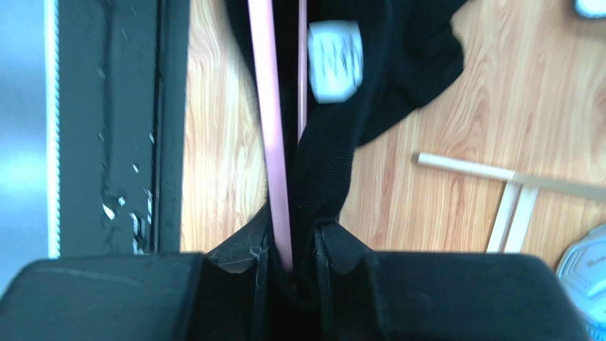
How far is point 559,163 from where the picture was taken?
403 mm

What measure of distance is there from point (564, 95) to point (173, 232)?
54.6 centimetres

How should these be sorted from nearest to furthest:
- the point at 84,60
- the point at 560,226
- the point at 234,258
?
1. the point at 234,258
2. the point at 84,60
3. the point at 560,226

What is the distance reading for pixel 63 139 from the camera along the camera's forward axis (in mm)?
379

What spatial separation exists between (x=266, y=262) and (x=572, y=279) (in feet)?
1.56

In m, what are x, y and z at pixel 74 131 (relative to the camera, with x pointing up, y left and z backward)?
(0.047, 0.281, -0.378)

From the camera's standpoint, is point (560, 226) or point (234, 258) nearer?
point (234, 258)

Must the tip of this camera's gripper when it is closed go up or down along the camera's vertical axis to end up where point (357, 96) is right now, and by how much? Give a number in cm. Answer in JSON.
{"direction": "up", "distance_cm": 4.9}

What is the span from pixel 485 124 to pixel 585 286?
0.738ft

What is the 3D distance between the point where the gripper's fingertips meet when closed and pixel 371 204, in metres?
0.27

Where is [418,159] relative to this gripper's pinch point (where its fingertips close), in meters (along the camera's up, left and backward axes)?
(0.030, -0.149, -0.229)

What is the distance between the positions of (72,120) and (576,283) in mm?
654

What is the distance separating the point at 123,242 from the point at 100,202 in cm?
6.0

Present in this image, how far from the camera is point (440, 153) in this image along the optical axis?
39.8 cm

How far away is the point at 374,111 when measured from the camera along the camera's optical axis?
1.215 ft

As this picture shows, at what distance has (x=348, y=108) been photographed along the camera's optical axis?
0.435ft

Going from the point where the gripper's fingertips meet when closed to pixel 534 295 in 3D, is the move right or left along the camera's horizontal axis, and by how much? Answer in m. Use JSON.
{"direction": "right", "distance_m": 0.025}

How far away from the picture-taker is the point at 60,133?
37.8 cm

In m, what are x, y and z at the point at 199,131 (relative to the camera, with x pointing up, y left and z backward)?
(0.048, 0.127, -0.388)

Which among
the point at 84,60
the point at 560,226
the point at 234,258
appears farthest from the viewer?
the point at 560,226

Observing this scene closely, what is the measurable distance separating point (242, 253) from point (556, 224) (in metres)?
0.50

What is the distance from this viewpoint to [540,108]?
39.4 centimetres

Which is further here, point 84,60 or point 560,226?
point 560,226

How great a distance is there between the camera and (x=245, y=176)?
39.6 centimetres

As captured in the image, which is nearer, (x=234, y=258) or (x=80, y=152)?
(x=234, y=258)

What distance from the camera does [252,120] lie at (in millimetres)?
387

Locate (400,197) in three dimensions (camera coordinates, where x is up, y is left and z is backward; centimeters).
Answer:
(-3.7, -13.5, -40.4)
